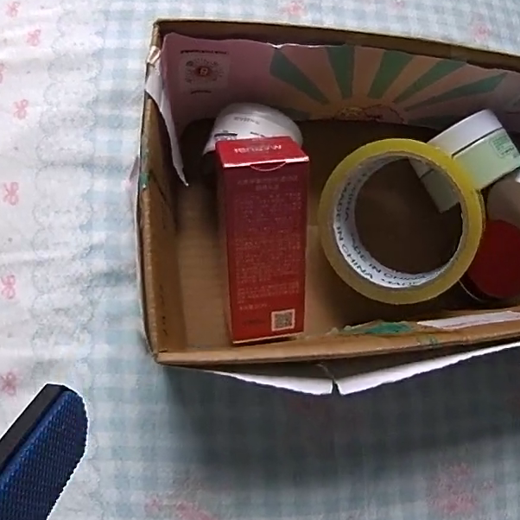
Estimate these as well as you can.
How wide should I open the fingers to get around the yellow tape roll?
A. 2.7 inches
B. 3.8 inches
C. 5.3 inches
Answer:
B
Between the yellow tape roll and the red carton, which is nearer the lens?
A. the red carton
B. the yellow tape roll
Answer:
A
